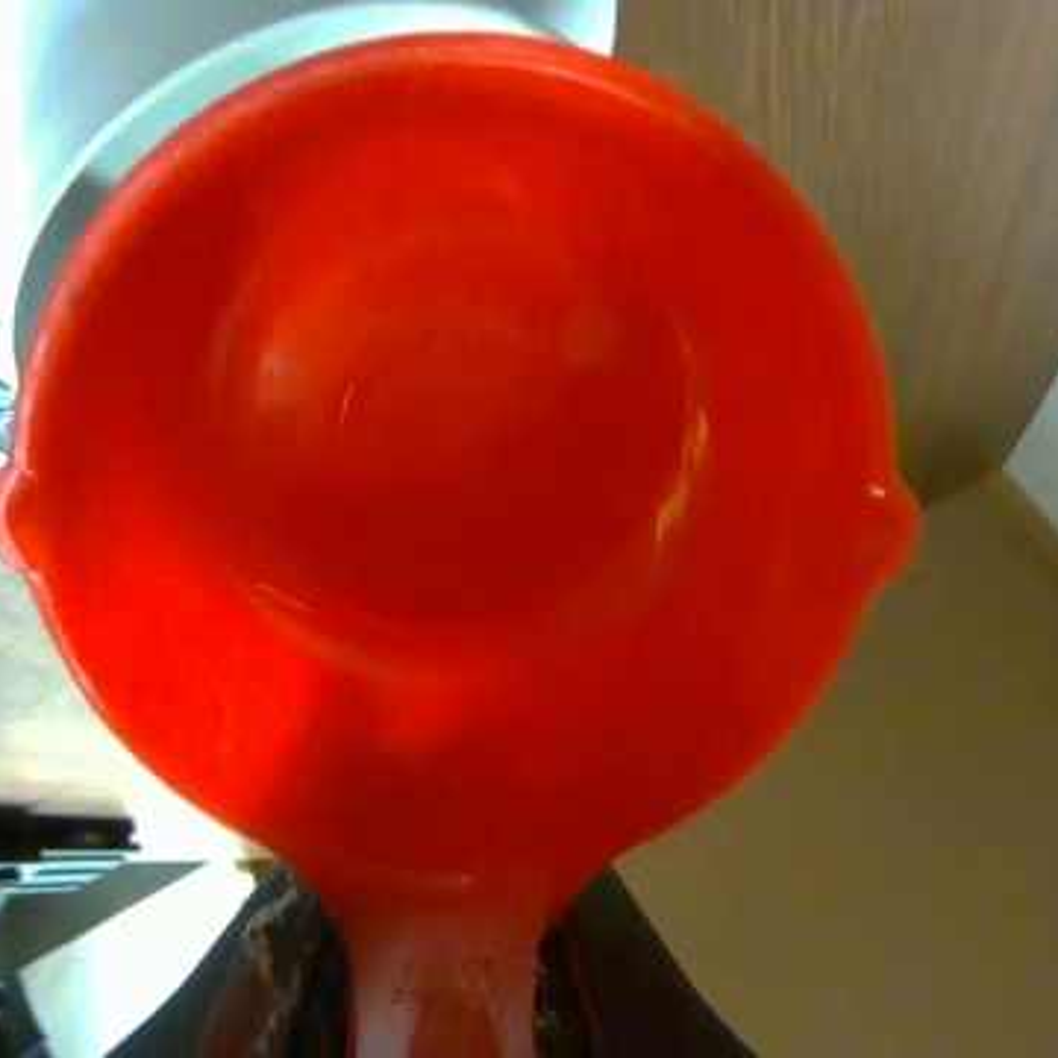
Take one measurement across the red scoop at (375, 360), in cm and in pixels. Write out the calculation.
Real span ≈ 6.3 cm
Edge pixels: (194, 122), (709, 798)
Span in pixels = sqrt((709 - 194)^2 + (798 - 122)^2) = 850 px
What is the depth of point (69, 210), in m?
0.135
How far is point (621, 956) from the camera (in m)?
0.066
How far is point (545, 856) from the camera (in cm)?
7.4
